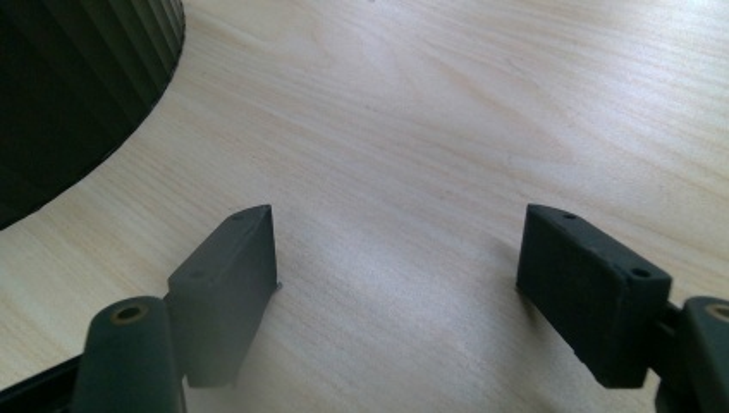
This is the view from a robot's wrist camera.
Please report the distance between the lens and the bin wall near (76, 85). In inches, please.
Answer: Maybe 5.1 in.
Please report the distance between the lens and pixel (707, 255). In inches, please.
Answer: Maybe 4.8 in.
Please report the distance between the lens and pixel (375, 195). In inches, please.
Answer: Maybe 5.3 in.
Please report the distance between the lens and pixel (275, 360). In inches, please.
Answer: Maybe 4.3 in.
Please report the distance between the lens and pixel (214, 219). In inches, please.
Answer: Maybe 5.2 in.
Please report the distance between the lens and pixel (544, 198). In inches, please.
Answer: Maybe 5.2 in.
